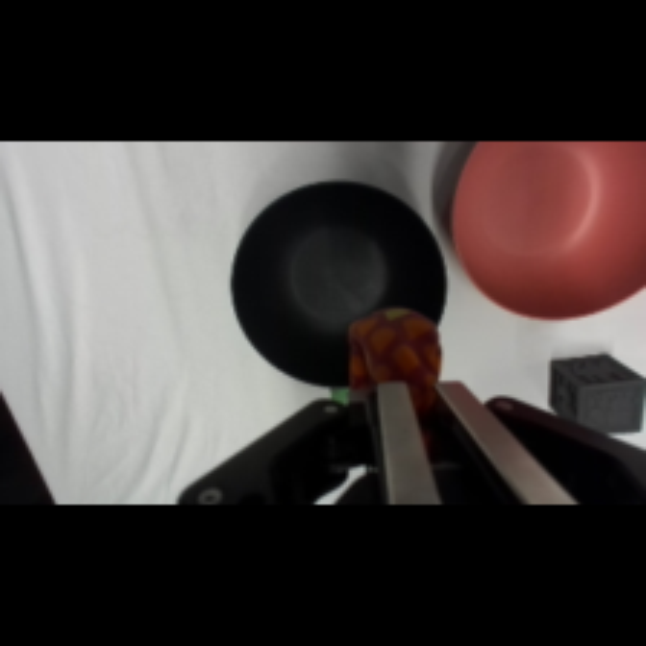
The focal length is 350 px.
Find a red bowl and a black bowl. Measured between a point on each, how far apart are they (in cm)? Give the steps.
Red bowl: at (546, 229), depth ≈ 31.0 cm
Black bowl: at (321, 258), depth ≈ 33.4 cm
Offset in the image plane ≈ 20.1 cm
Depth offset = 33.4 - 31.0 = 2.4 cm
Distance = √(offset in the image plane² + depth offset²) = √(20.1² + 2.4²) = 20.2 cm
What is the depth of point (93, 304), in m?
0.37
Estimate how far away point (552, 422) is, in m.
0.10
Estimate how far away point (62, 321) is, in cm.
37.9
